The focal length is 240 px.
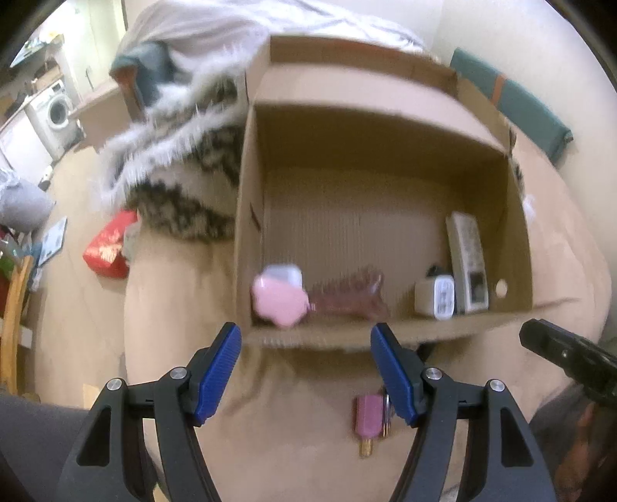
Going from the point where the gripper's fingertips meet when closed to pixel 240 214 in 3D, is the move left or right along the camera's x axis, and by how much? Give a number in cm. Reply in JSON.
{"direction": "left", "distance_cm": 4.2}

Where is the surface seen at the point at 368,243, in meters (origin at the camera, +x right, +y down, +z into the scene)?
(0.068, -0.022, 0.254)

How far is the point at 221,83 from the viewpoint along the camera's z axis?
0.20 metres

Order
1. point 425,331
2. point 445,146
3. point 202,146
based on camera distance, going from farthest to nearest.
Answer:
point 202,146 → point 445,146 → point 425,331

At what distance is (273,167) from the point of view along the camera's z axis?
25.9 centimetres

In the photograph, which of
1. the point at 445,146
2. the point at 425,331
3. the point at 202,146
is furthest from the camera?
the point at 202,146

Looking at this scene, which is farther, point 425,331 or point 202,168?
point 202,168

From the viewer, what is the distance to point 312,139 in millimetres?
208

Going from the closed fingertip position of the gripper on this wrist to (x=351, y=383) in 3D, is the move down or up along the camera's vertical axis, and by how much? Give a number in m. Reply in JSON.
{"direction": "down", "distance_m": 0.080}

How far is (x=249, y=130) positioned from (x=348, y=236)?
150mm

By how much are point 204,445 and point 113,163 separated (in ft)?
1.25

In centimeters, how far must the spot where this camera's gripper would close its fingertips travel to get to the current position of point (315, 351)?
10.0

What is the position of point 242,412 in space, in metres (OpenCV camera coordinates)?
(-0.059, 0.139, 0.184)

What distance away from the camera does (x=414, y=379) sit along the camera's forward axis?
0.224 feet

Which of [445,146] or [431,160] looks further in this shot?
[431,160]

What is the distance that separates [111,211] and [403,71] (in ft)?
1.50

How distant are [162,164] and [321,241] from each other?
19.9 centimetres

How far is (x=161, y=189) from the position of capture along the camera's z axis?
0.707 ft

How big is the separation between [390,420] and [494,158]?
1.011ft

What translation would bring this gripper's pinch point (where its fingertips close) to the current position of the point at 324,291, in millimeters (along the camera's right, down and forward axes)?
(19, -6, 108)

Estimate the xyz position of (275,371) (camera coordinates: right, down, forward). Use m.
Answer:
(-0.029, 0.101, 0.205)

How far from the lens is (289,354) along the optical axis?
0.21m

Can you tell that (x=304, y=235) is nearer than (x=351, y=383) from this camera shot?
No

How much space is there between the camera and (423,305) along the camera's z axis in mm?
227

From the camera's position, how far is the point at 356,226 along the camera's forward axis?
0.26 m

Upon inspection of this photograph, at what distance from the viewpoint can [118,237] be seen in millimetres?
689

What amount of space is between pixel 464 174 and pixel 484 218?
0.06 metres
